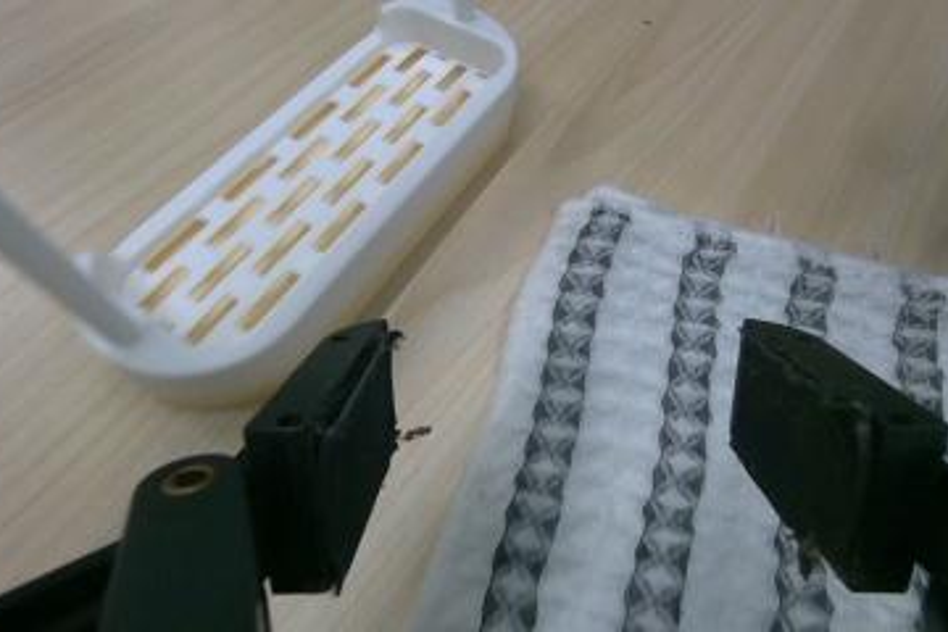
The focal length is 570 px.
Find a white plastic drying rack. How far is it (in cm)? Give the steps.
Pixel: (256, 262)
Edges: (61, 300), (505, 132)
Span in pixels = √((505 − 61)² + (300 − 132)²) = 475 px
Actual span ≈ 13.9 cm
Depth = focal length × actual span ÷ span in pixels = 570 × 13.9 ÷ 475 = 16.7 cm
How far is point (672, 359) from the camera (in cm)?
16.9
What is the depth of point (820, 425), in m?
0.073
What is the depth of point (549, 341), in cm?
17.0
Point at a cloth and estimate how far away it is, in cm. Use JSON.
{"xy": [614, 533], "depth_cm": 14.5}
